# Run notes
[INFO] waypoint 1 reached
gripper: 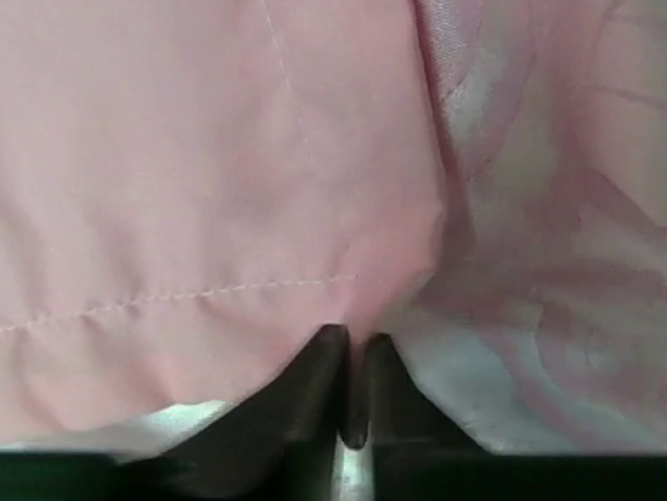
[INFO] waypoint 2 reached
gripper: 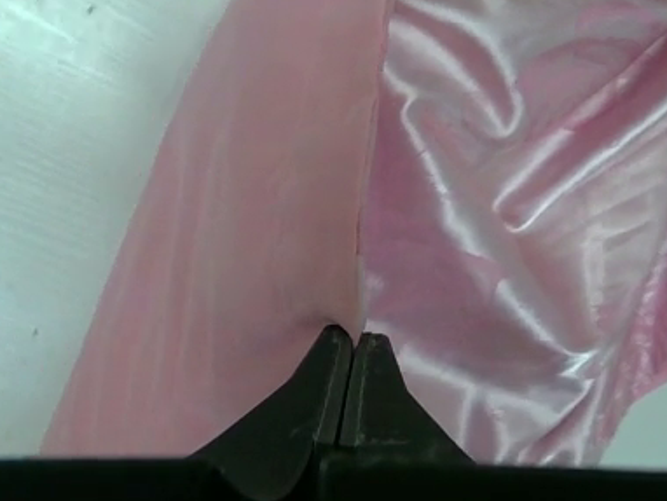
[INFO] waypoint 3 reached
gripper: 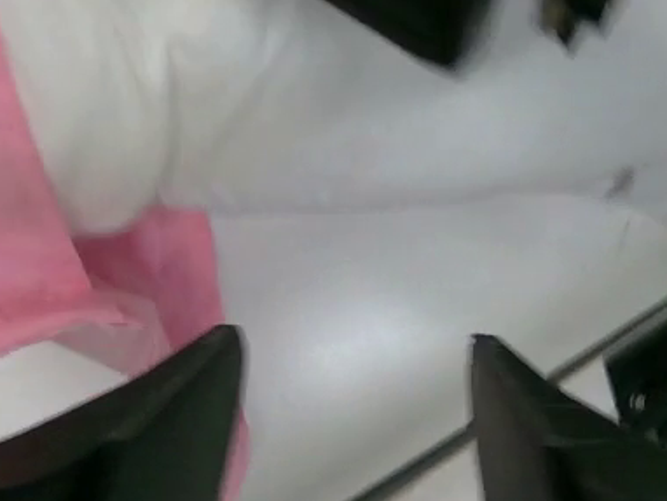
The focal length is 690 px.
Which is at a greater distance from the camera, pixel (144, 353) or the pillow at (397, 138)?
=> pixel (144, 353)
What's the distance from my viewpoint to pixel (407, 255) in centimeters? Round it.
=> 46 centimetres
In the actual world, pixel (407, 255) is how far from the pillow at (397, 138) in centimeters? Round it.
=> 19 centimetres
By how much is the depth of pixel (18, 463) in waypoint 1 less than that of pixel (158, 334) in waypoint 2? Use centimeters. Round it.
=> 35 centimetres
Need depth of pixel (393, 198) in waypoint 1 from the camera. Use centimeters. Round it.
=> 14 centimetres
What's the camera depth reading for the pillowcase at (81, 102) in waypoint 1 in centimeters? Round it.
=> 15 centimetres
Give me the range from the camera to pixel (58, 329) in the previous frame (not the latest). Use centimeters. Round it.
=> 39 centimetres
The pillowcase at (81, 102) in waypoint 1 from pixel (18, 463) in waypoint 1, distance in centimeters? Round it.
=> 13 centimetres
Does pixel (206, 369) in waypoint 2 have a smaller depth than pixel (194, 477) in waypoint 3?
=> nope
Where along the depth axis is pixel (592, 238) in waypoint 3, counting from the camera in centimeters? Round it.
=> 52 centimetres
